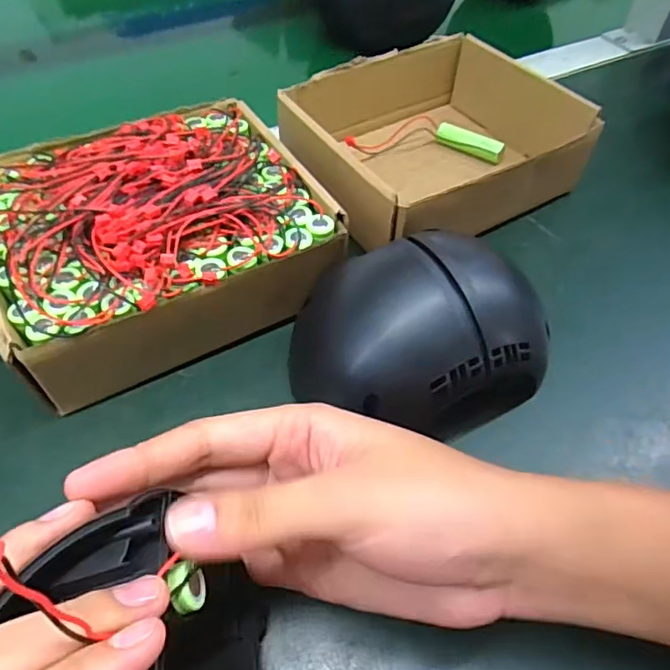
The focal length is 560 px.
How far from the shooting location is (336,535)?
0.157 metres

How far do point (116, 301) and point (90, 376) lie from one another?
4.0cm

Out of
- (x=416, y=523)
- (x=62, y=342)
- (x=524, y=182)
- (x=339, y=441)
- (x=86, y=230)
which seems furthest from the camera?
(x=524, y=182)

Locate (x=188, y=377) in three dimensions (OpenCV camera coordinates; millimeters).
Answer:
(-75, 22, 286)

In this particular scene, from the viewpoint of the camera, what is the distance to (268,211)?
274 mm

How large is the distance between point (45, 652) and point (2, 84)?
811 mm

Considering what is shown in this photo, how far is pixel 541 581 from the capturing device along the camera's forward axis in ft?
0.557

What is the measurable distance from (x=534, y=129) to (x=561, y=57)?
175 mm

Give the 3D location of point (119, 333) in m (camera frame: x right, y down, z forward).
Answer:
(-0.094, -0.001, 0.243)

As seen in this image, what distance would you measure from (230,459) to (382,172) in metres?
0.262

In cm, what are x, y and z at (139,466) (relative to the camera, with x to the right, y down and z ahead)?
(-6.0, 4.0, 17.0)

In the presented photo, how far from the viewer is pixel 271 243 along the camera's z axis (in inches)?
10.45

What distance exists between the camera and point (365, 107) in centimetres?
39.7

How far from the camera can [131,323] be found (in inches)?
9.56

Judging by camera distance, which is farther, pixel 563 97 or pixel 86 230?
pixel 563 97

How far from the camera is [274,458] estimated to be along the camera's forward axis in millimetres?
189

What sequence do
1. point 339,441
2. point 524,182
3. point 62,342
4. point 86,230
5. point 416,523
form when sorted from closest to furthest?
point 416,523
point 339,441
point 62,342
point 86,230
point 524,182

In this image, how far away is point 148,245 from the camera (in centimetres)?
25.0

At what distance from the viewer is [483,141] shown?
0.391m

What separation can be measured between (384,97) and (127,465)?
33.0 cm

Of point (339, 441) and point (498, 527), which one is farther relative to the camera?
point (339, 441)

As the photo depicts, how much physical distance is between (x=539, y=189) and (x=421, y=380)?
18.4 centimetres

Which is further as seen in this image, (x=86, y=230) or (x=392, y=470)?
(x=86, y=230)
